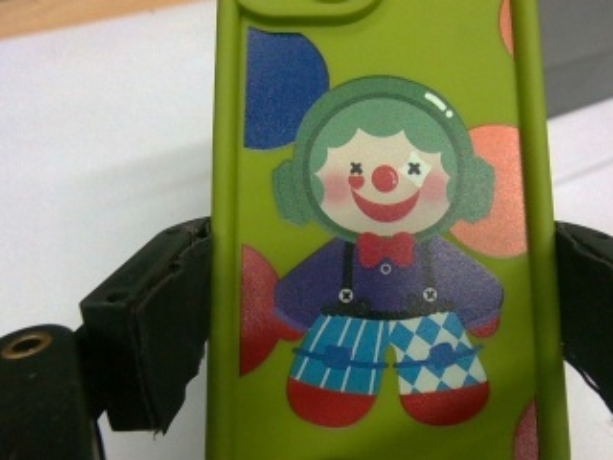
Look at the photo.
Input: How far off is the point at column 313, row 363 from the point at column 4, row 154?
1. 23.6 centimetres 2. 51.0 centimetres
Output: 1
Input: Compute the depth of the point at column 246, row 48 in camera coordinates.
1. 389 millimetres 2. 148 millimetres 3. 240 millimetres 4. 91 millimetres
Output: 4
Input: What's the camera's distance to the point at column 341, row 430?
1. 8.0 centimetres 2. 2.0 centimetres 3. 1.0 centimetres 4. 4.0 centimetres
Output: 1
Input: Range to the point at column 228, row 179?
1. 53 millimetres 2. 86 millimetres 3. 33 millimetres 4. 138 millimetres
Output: 2
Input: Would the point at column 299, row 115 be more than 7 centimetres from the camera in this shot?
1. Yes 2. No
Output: 1
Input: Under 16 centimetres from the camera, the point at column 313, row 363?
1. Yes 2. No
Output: 1
